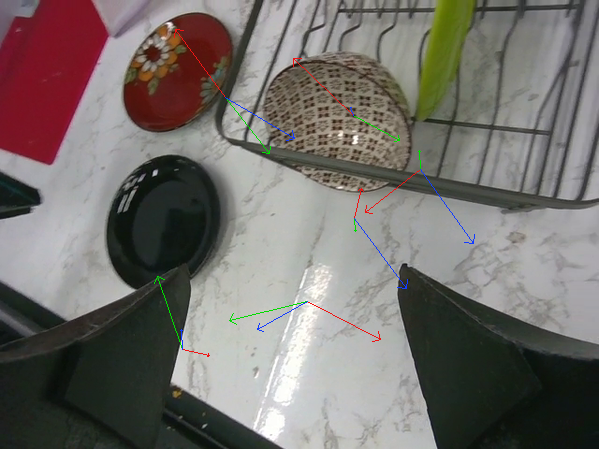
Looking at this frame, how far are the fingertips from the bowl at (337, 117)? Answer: ~207mm
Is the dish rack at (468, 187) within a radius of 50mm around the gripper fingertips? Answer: No
